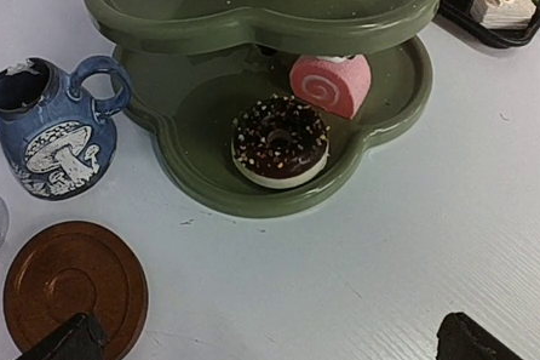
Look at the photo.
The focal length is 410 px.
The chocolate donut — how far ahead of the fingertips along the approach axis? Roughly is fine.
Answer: 19 cm
